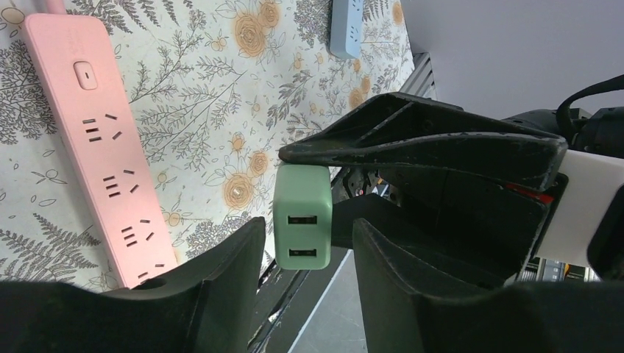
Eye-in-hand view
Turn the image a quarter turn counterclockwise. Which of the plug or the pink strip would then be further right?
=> the plug
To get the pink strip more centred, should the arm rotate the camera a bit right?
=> no
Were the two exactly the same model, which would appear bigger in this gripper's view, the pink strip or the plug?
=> the plug
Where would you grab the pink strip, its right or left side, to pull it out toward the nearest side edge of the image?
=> left
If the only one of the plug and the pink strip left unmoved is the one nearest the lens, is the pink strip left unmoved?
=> no
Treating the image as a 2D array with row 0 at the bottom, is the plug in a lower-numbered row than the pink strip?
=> yes
